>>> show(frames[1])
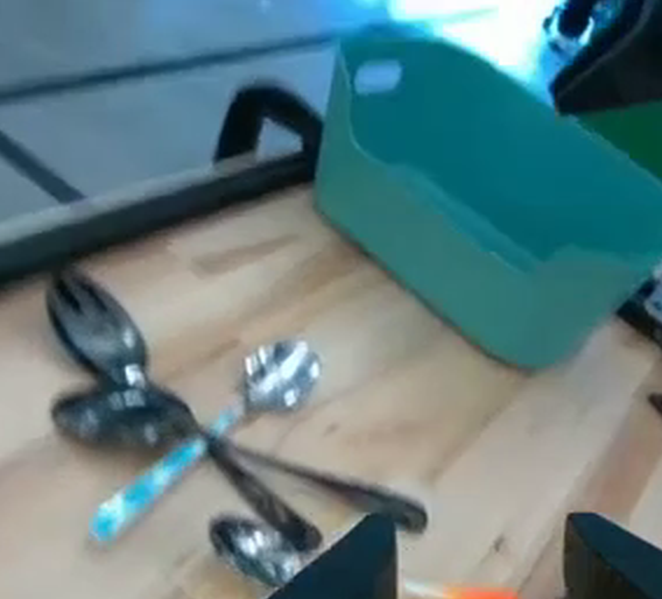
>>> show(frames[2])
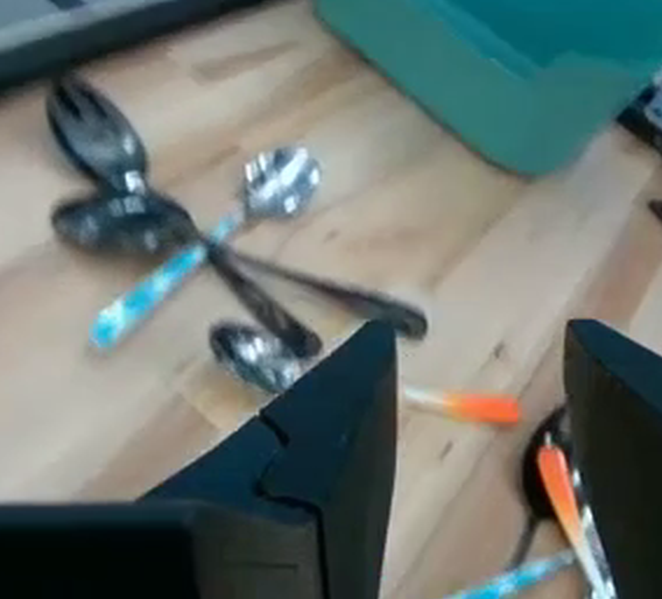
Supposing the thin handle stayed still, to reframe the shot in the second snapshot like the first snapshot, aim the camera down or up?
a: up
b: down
a: up

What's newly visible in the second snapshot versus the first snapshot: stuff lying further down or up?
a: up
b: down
b: down

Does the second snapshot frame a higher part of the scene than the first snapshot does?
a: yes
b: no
b: no

